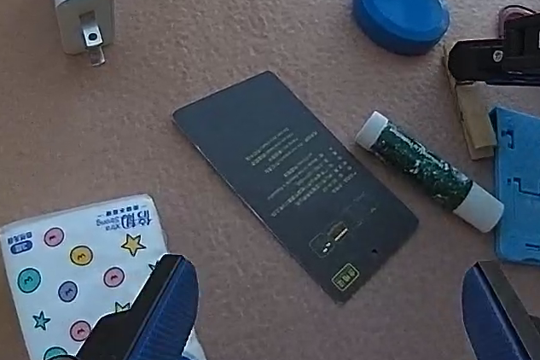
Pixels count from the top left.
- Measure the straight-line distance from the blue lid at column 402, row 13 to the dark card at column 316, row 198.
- 10.2 cm
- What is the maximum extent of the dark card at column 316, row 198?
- About 9.7 cm.
